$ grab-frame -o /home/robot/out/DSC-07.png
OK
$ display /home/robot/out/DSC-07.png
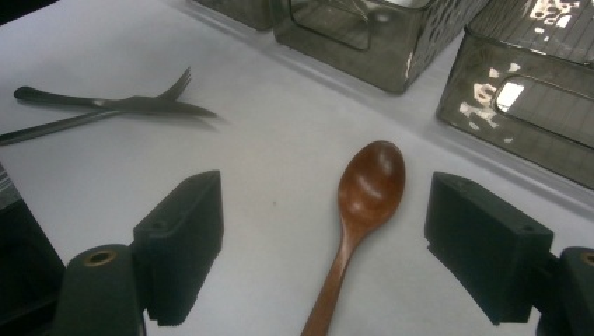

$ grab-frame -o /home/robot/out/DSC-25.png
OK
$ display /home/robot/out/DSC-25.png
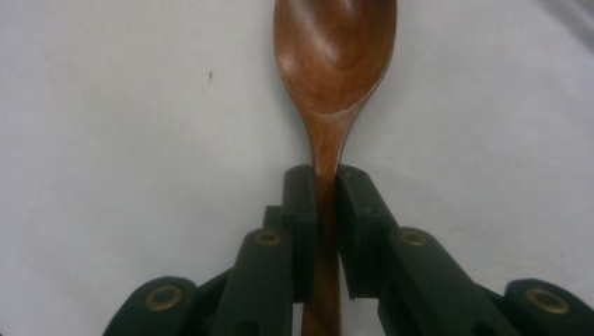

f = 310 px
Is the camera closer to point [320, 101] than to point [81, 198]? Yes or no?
Yes
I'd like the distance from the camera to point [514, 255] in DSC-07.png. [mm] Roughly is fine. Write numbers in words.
Sixty-six millimetres
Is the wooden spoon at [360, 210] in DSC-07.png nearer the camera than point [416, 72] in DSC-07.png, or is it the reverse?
The wooden spoon at [360, 210] in DSC-07.png
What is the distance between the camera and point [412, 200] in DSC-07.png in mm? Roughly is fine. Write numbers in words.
Two hundred seven millimetres
